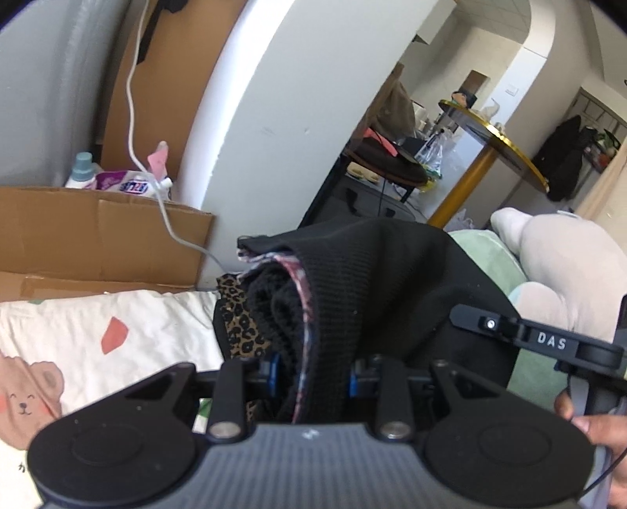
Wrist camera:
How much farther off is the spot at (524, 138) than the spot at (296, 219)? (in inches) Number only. 36.9
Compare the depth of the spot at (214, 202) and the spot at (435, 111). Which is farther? spot at (435, 111)
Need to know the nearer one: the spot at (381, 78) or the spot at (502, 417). spot at (502, 417)
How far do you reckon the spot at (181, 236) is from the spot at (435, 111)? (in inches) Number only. 137.3
